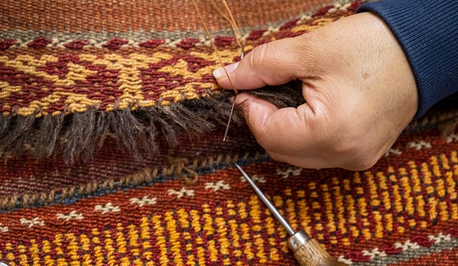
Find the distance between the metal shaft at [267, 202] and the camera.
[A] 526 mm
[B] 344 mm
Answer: B
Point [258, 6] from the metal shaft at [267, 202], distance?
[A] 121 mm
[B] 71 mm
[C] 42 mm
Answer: A
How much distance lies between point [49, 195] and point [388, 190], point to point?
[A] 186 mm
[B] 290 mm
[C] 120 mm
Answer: A
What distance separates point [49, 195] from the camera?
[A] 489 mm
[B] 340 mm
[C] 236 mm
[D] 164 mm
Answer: B
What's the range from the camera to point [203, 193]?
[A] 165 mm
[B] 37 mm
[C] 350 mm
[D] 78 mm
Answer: C
